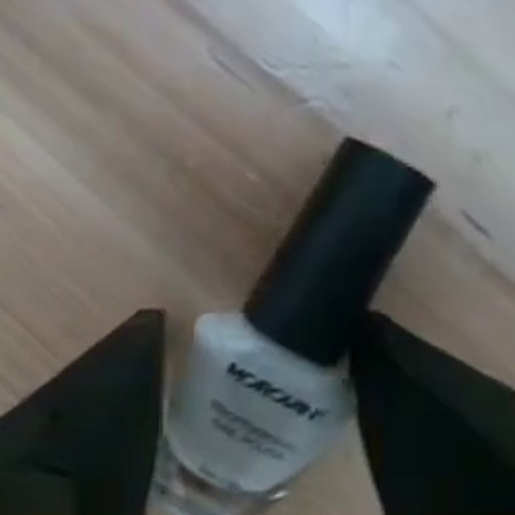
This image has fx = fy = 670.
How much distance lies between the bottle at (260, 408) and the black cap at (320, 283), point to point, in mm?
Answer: 19 mm.
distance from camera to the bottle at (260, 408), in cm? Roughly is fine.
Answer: 9 cm.
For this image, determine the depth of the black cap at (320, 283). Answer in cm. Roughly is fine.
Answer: 9 cm.
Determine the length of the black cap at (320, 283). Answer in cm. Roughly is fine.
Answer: 3 cm.
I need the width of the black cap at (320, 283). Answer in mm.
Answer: 13 mm.
